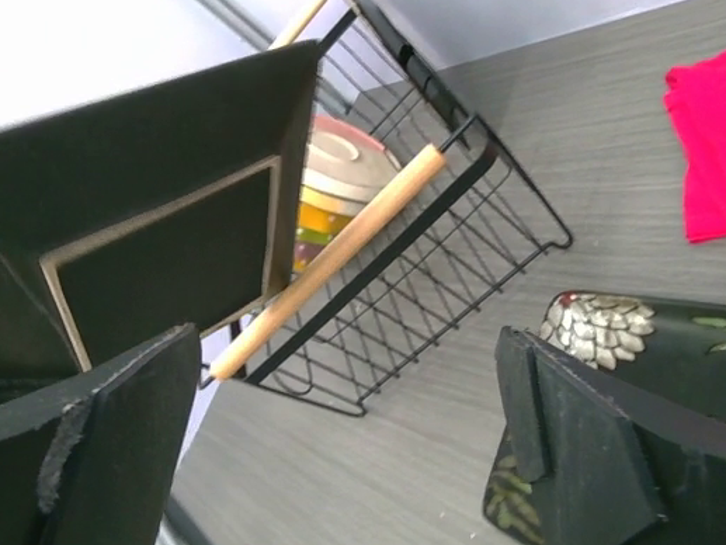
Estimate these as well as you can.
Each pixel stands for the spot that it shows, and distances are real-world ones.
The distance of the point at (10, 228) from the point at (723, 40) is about 54.9 centimeters.
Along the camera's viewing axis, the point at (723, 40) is 47.1 centimeters out.
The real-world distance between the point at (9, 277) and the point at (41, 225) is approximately 2.9 centimeters.
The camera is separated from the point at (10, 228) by 21.2 centimeters.
